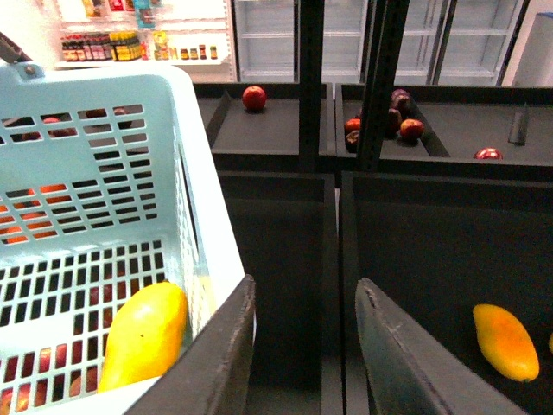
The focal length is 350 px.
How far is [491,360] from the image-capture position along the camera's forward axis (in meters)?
0.493

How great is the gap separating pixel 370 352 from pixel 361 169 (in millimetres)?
830

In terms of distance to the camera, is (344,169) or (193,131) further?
(344,169)

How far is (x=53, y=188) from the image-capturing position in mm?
345

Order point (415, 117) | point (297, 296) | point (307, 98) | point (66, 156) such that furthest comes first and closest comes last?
point (415, 117)
point (307, 98)
point (297, 296)
point (66, 156)

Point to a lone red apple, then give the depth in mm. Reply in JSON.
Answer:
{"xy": [252, 97], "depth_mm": 1432}

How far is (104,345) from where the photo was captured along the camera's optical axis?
0.329 metres

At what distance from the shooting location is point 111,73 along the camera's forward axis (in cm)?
29.8

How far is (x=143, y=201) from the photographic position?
37.9 centimetres

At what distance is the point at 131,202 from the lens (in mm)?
377

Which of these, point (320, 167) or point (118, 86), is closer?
point (118, 86)

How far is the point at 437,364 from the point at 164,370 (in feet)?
0.881

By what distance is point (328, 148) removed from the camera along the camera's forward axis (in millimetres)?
1054

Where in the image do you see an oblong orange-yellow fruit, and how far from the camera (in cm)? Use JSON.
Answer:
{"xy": [505, 341], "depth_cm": 48.3}

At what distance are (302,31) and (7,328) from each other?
0.699m

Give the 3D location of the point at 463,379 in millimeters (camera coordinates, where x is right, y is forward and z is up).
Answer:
(34, 63, -31)

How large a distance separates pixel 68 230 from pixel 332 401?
36.9 centimetres

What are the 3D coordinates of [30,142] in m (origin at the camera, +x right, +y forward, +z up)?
(-0.223, 0.308, 0.063)

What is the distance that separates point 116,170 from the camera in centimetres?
34.8
